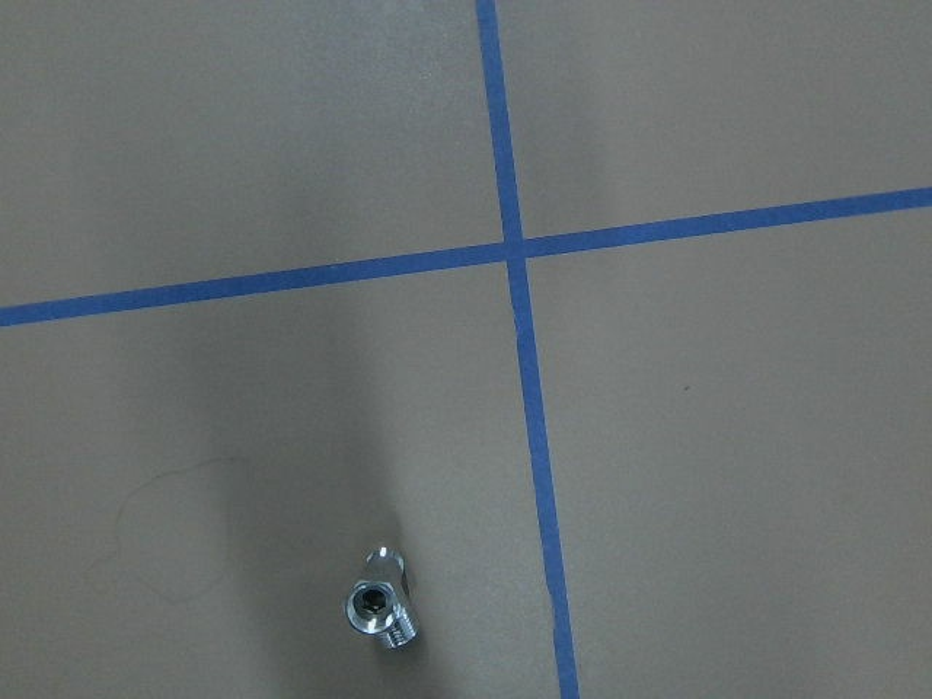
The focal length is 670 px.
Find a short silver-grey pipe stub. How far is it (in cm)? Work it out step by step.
Pixel: (380, 612)
Edge pixels: (368, 557), (387, 647)
Span in pixels = √((387 − 368)² + (647 − 557)²) = 92 px
Real span ≈ 4.4 cm
Depth = focal length × real span ÷ span in pixels = 670 × 4.4 ÷ 92 = 32.0 cm
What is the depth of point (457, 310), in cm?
35.4
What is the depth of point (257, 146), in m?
0.348
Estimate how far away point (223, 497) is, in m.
0.356
